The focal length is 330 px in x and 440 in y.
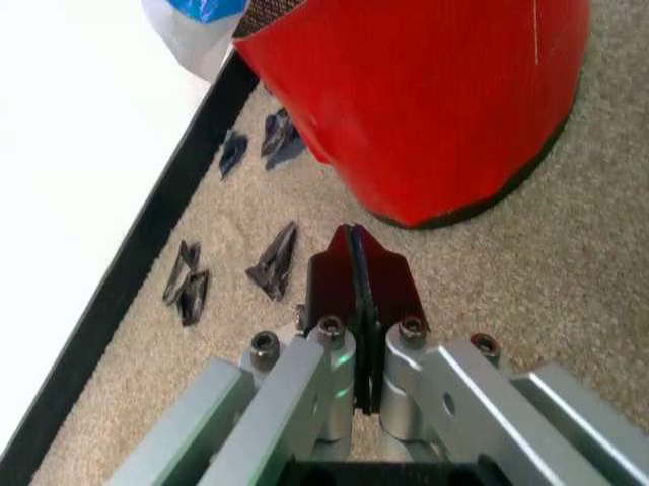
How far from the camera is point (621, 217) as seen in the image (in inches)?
6.91

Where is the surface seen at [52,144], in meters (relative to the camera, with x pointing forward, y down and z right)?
(0.371, -0.085, -0.308)

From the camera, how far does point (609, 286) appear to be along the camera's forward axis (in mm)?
168

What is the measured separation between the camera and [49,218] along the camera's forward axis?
0.392 metres

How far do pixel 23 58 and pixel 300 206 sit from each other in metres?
0.310

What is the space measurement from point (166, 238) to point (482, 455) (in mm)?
475

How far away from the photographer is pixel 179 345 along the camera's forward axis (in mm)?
368

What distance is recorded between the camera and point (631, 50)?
20.1 centimetres

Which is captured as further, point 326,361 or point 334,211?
point 334,211

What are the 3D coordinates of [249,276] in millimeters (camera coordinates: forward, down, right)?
(321, 24, -71)

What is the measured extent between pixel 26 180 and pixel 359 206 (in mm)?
379

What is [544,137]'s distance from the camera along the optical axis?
7.67 inches

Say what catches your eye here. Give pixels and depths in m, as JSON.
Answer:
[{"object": "bin", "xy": [426, 100], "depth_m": 0.155}]

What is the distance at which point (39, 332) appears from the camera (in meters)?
0.424

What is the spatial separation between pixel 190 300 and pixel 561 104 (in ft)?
1.193

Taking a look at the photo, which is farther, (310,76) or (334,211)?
(334,211)

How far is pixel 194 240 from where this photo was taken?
427 millimetres

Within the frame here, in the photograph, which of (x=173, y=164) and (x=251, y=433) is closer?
(x=251, y=433)
